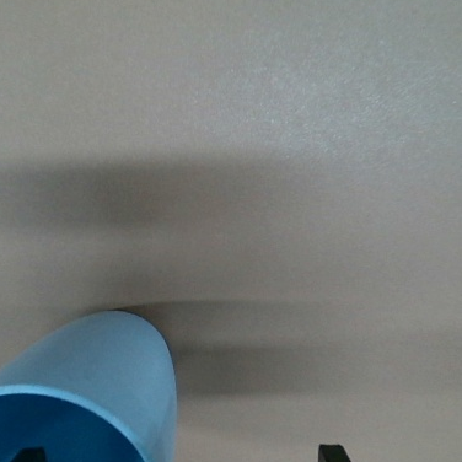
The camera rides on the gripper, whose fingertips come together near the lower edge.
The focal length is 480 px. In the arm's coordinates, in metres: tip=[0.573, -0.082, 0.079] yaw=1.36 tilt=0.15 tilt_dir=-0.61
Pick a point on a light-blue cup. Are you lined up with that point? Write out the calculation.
Light-blue cup: at (86, 395)
Where the gripper would land: (183, 456)
Offset right in the picture: about -0.025 m
Offset up in the picture: about 0.035 m
Picture right, in the arm's axes = (cos(yaw), sin(yaw)) = (cos(1.36), sin(1.36)) = (0.209, 0.978)
Picture up, in the arm's axes = (-sin(yaw), cos(yaw)) = (-0.978, 0.209)
Move = offset right * picture right + offset up * picture up = -0.025 * (0.209, 0.978) + 0.035 * (-0.978, 0.209) = (-0.039, -0.017) m
Target = tip + move = (0.573, -0.082) + (-0.039, -0.017) = (0.534, -0.099) m
Distance to move = sqrt((-0.039)^2 + (-0.017)^2) = 0.043 m
Lined up (within 0.02 m)? 0.043 >= 0.02, so no
